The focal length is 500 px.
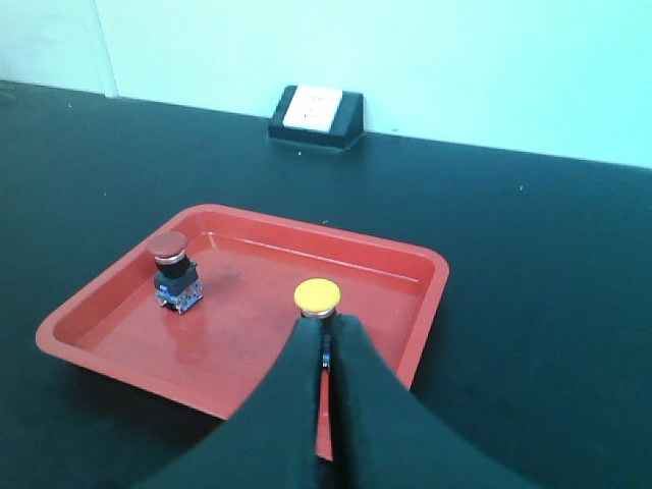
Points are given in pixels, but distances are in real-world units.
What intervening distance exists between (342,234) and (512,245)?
20.5 centimetres

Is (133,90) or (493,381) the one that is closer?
(493,381)

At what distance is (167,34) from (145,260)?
59.0cm

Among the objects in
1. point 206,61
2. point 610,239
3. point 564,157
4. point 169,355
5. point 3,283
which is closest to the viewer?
point 169,355

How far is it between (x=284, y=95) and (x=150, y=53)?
31.9 centimetres

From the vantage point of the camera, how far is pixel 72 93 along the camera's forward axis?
3.658 ft

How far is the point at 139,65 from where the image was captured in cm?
103.7

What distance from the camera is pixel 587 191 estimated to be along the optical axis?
702 mm

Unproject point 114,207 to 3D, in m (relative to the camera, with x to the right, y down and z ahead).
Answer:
(-0.293, -0.029, 0.702)

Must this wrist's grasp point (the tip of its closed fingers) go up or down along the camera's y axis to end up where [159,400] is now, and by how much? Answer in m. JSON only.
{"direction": "down", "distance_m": 0.115}

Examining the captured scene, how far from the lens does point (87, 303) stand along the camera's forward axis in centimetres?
49.1

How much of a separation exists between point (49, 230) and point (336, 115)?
1.521 feet

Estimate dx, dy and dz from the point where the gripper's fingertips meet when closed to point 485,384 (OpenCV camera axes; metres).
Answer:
(0.136, 0.103, 0.312)

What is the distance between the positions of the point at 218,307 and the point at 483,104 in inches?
21.13

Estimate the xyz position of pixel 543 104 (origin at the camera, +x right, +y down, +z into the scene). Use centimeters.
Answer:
(32.9, -18.8, 76.6)

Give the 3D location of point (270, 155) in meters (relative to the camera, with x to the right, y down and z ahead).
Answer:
(-0.091, -0.121, 0.829)

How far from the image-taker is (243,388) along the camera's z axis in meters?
0.431

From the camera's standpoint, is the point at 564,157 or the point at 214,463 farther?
the point at 564,157

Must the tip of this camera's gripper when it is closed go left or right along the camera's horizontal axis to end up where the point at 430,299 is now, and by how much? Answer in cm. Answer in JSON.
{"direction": "right", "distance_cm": 9.9}

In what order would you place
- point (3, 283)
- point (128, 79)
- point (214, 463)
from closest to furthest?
1. point (214, 463)
2. point (3, 283)
3. point (128, 79)

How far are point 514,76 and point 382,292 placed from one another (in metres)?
0.438

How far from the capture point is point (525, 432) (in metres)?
0.395

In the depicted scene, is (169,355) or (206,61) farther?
(206,61)

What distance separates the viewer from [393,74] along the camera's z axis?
0.833m

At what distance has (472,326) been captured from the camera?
1.603 ft

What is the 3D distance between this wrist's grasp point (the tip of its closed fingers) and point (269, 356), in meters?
0.354

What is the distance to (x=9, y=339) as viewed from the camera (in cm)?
49.1
